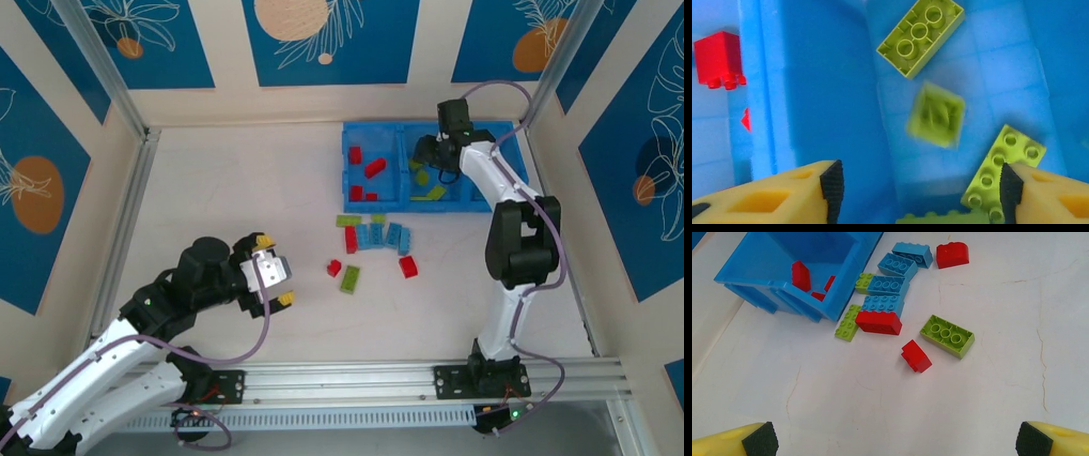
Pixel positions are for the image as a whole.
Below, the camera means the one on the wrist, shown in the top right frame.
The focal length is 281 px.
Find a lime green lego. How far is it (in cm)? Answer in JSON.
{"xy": [936, 114], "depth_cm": 18.3}
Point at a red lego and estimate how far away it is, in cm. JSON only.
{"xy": [718, 59], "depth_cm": 23.3}
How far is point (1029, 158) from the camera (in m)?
0.188
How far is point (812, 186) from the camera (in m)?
0.072
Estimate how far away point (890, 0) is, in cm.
23.2
